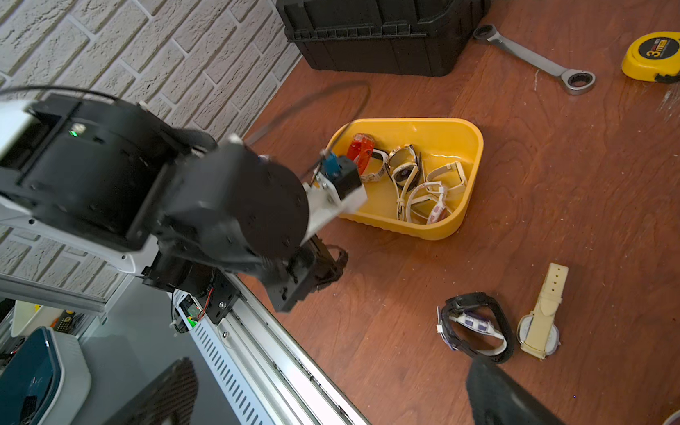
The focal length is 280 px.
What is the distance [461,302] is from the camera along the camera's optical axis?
307mm

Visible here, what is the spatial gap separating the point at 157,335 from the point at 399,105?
64.1 cm

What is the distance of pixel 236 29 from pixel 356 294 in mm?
705

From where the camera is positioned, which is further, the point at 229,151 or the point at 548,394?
the point at 548,394

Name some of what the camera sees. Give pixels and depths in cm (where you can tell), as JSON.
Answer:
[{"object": "brown watch", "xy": [337, 260]}, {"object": "cream watch", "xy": [542, 312], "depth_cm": 27.0}, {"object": "yellow storage box", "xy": [435, 230], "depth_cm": 35.0}, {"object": "black watch", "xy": [475, 329], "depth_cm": 30.1}]

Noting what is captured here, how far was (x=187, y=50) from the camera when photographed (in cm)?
66.0

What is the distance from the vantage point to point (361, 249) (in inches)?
17.00

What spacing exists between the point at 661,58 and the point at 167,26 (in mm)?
853

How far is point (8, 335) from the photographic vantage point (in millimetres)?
741

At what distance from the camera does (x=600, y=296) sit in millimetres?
287

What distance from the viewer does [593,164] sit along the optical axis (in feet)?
1.127

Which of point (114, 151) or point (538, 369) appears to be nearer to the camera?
point (114, 151)

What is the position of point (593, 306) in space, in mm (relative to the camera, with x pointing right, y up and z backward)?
(260, -90, -286)

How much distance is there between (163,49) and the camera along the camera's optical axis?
2.059 ft

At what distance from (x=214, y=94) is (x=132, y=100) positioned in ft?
0.609

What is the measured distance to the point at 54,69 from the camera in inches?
20.56

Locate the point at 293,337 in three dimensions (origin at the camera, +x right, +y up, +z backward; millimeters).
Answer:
(-72, -181, -423)

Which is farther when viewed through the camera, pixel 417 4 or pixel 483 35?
pixel 483 35
